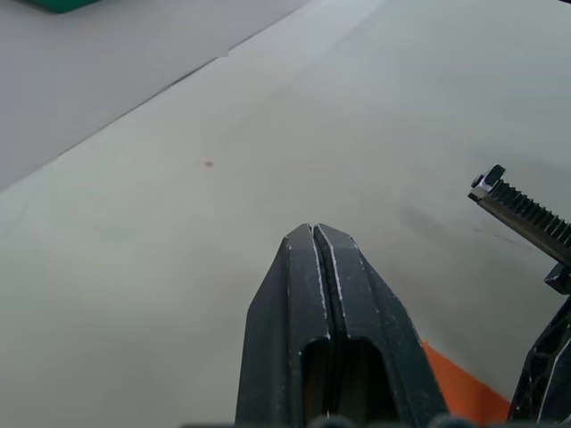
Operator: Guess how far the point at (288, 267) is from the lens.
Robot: 0.071 m.
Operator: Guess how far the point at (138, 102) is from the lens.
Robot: 0.231 m.
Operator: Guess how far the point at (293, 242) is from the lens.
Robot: 0.079 m.
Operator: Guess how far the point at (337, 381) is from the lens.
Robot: 0.062 m.
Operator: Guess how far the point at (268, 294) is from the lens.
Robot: 0.070 m.
